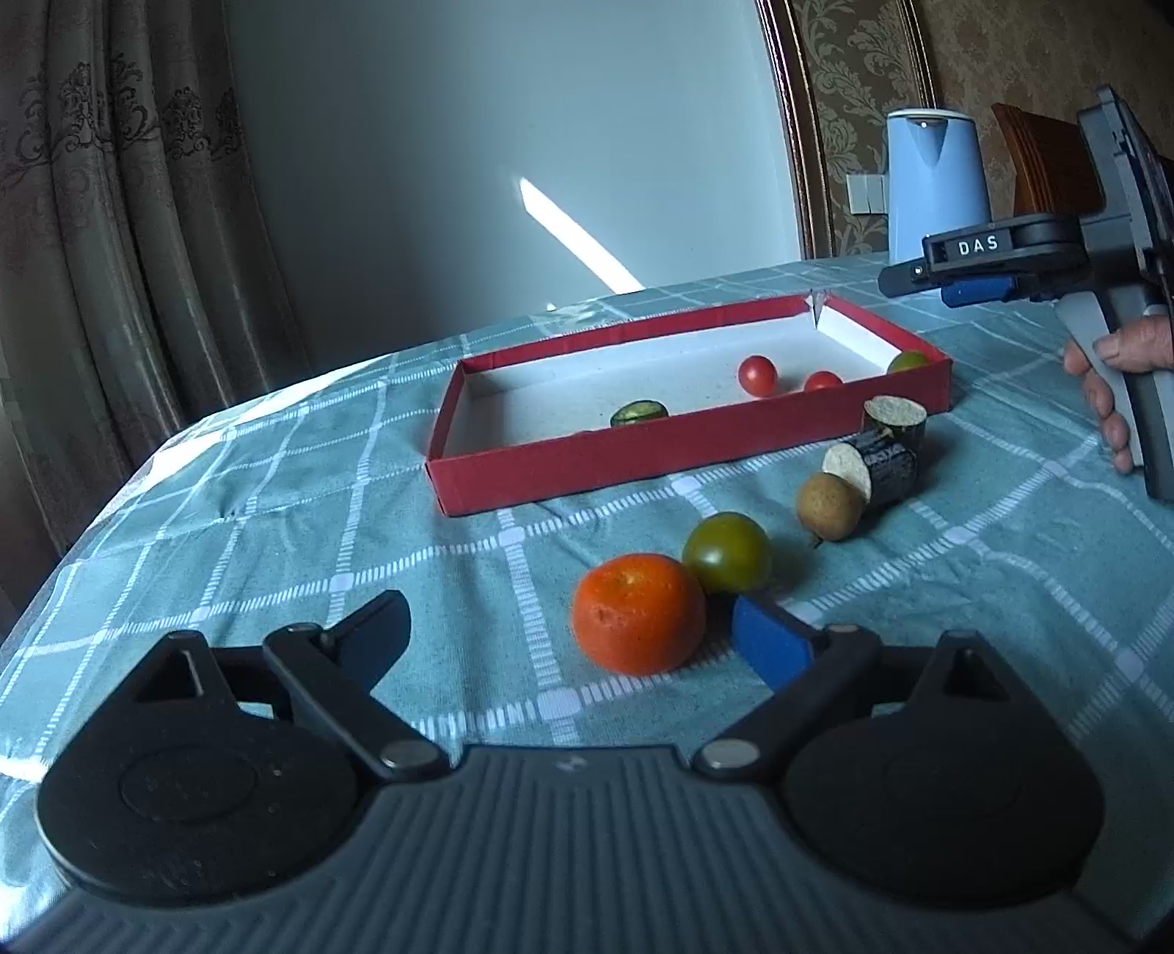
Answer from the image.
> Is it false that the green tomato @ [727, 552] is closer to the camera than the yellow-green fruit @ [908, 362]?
no
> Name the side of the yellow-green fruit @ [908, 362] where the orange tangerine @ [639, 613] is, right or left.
left
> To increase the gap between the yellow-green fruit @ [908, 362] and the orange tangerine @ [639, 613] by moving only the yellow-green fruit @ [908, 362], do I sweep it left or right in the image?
right
